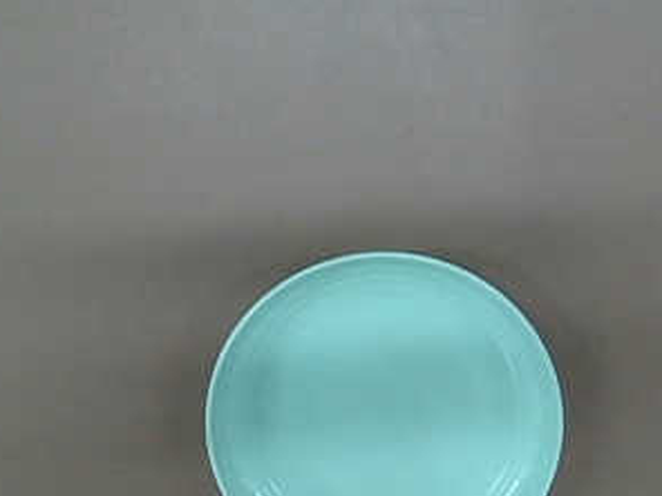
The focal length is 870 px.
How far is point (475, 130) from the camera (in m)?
0.481
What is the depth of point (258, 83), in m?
0.477
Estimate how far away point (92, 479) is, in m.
0.507
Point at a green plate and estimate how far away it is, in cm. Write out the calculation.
Location: (388, 409)
Edges: (206, 422), (562, 422)
Span in pixels = 562 − 206 = 356 px
Actual span ≈ 19.6 cm
Depth = focal length × actual span / span in pixels = 870 × 19.6 / 356 = 47.9 cm
